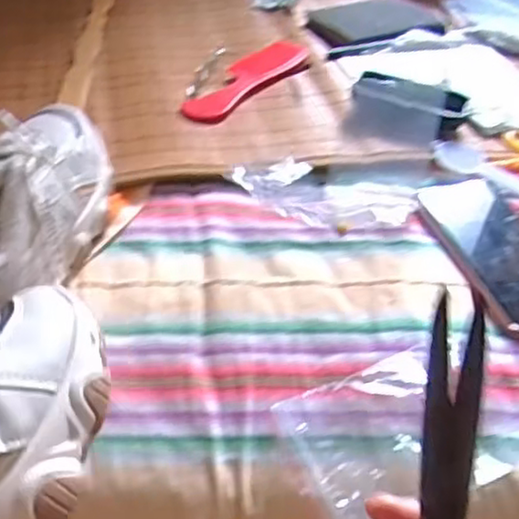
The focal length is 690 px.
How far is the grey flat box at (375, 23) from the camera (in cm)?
85.7
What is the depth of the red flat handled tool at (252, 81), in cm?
77.3
